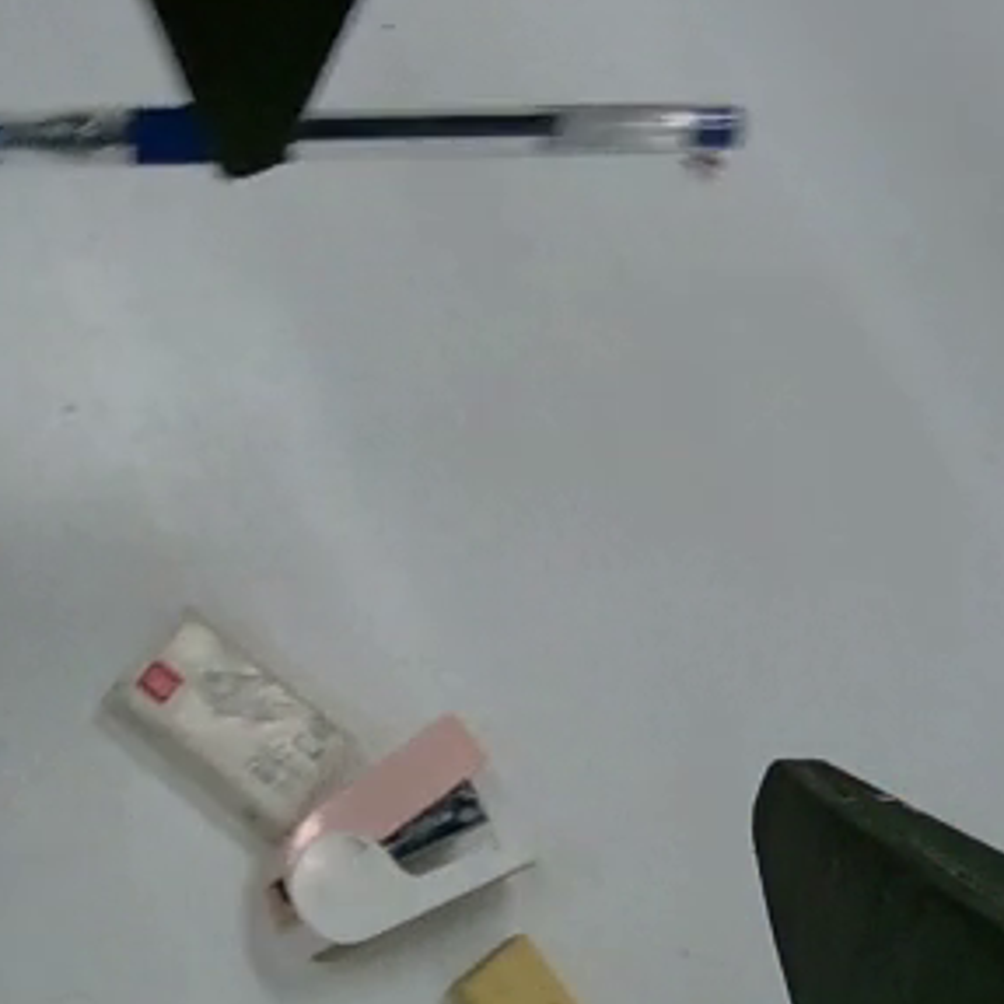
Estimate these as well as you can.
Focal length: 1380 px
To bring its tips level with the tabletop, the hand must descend 18.4 centimeters.
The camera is 32.4 centimeters above the tabletop.
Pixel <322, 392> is 0.0 centimeters above the tabletop.
